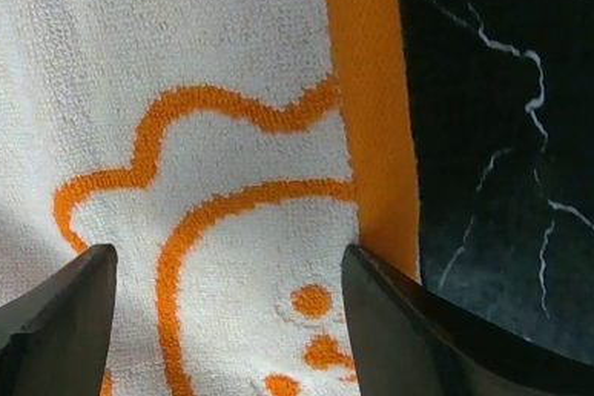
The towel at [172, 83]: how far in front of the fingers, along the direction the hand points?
That'd be 27 millimeters.
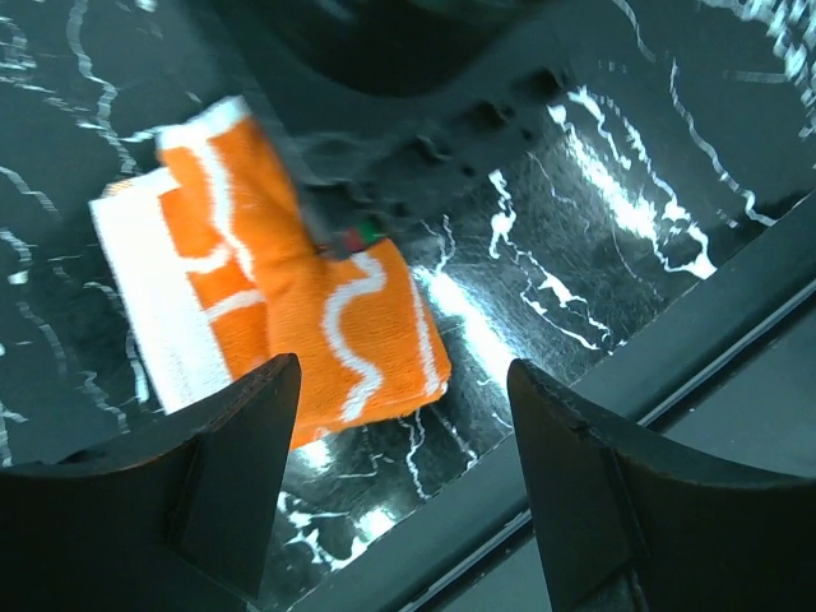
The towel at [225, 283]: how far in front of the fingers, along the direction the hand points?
That'd be 56 millimeters.
